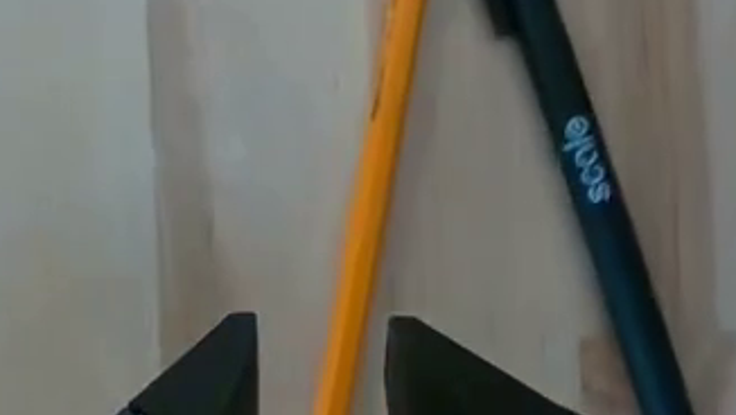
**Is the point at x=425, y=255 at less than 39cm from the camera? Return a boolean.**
True

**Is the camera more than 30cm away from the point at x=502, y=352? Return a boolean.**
False

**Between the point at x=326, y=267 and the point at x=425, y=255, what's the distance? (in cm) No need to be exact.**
2cm

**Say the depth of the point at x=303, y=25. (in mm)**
152mm

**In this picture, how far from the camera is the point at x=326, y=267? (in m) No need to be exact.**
0.15m

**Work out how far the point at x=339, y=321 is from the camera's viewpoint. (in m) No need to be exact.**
0.15m

